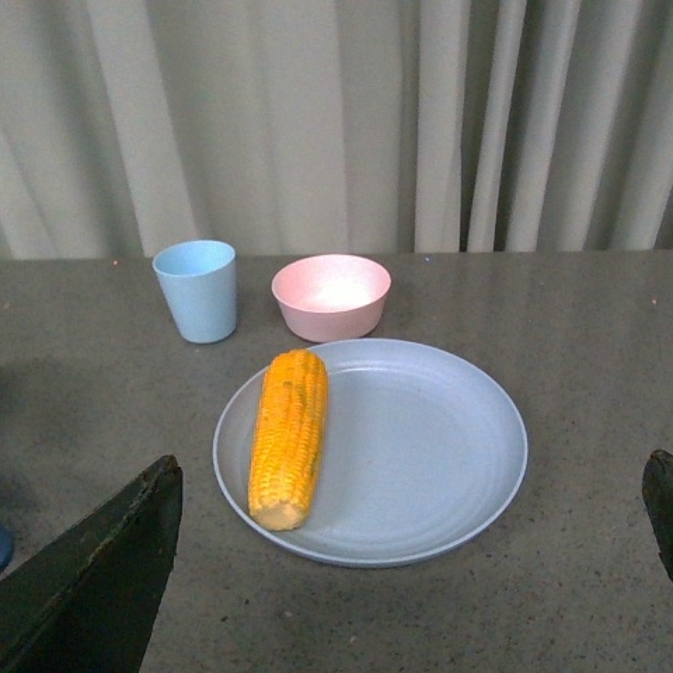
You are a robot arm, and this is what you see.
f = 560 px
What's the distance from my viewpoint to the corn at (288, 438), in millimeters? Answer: 372
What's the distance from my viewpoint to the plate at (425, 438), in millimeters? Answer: 431
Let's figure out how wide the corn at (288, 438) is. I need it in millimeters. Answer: 46
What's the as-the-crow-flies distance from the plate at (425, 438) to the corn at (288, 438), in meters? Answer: 0.114
